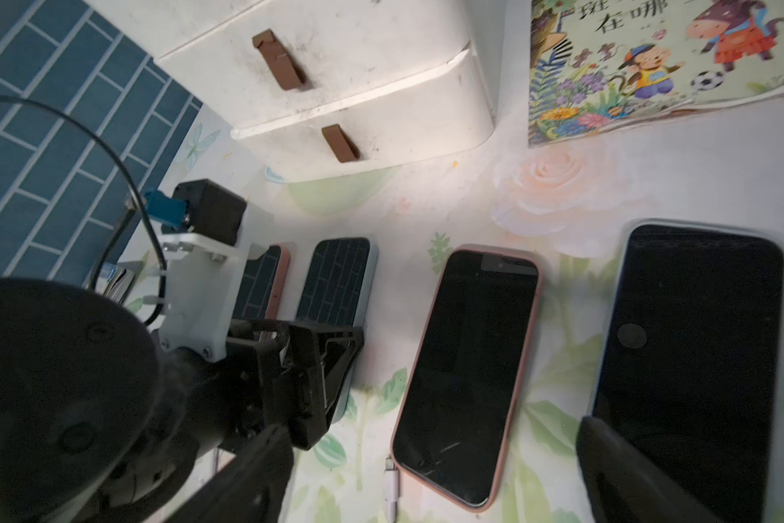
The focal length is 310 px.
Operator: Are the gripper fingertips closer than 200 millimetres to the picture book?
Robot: Nope.
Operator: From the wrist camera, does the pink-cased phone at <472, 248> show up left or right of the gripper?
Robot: Confirmed: right.
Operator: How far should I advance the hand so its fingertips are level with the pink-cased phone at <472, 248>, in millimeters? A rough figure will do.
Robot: 160 millimetres along the approach axis.
